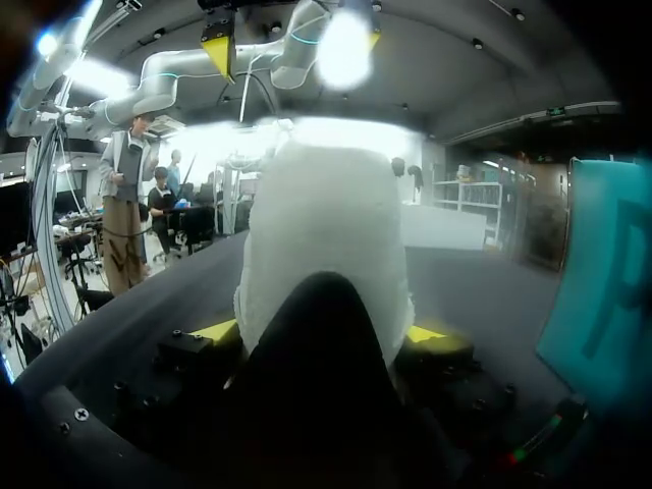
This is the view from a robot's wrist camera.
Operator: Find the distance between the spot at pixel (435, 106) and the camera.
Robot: Approx. 10.8 feet
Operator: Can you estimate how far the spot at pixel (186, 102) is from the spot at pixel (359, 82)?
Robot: Approx. 10.9 feet
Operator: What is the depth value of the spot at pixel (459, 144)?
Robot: Approx. 12.7 feet
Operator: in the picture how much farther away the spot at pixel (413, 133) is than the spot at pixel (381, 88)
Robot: Approx. 3.0 feet
